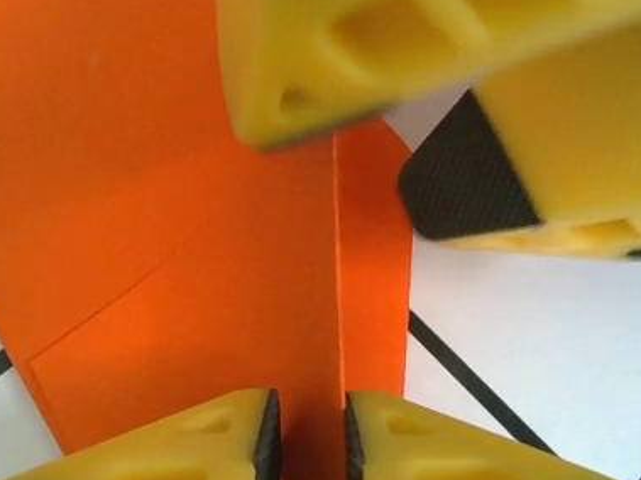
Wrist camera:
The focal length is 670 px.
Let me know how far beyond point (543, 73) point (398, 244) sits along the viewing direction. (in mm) 46 millimetres
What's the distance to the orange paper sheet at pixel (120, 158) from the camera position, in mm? 139 millimetres
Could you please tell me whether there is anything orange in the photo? Yes, there is something orange in the photo.
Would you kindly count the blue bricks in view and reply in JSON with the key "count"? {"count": 0}
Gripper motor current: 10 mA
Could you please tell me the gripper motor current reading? The gripper motor current reading is 10 mA.
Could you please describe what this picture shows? Flat orange sheets that look like paper or card overlap on a white surface with black lines, with yellow gripper parts, some with black tips, around the edges of the view.
